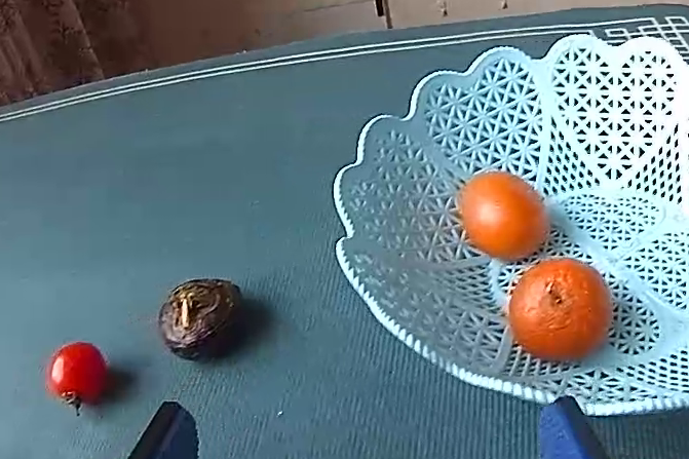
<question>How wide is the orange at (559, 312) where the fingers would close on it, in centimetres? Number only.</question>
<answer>3.9</answer>
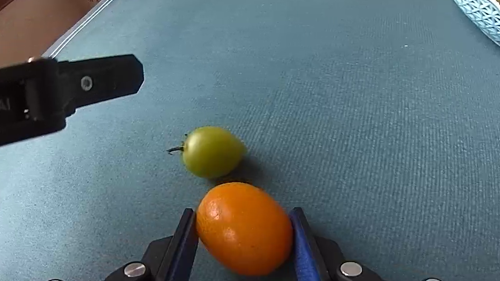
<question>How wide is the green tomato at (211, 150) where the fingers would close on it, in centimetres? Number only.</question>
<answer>3.0</answer>
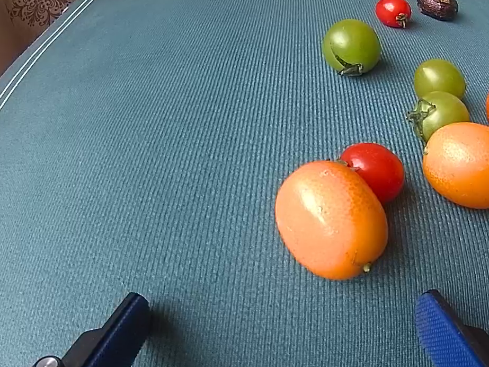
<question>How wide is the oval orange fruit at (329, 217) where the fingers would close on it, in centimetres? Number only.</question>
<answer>3.4</answer>
